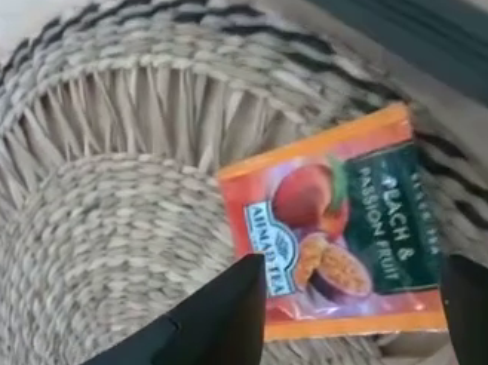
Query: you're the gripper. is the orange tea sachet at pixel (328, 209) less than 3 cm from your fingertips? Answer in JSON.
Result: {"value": false}
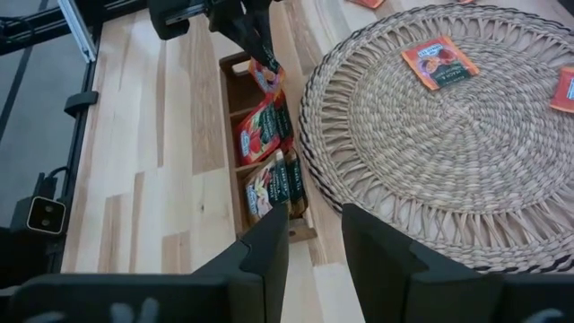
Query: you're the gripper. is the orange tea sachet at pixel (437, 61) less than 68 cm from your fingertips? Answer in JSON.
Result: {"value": true}
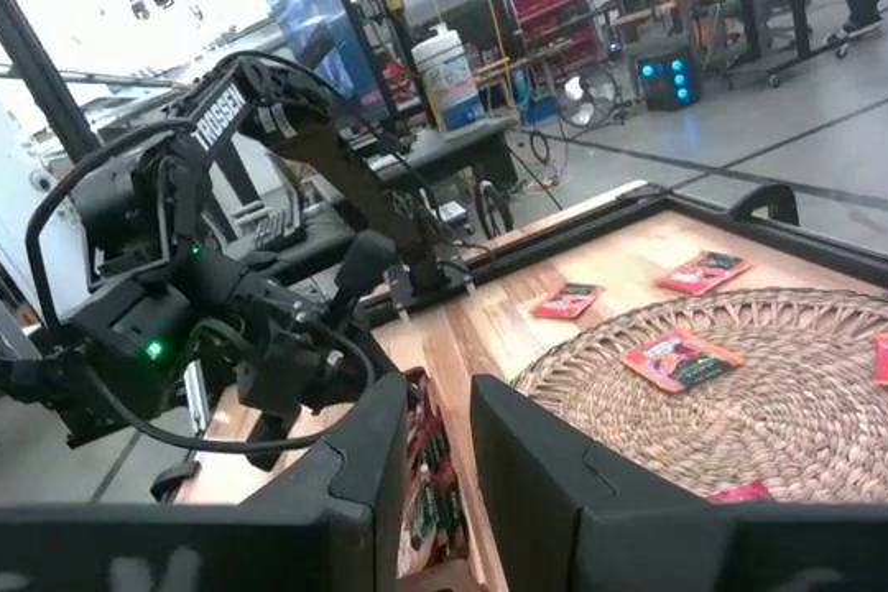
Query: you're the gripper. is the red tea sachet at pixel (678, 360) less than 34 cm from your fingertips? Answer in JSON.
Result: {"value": false}
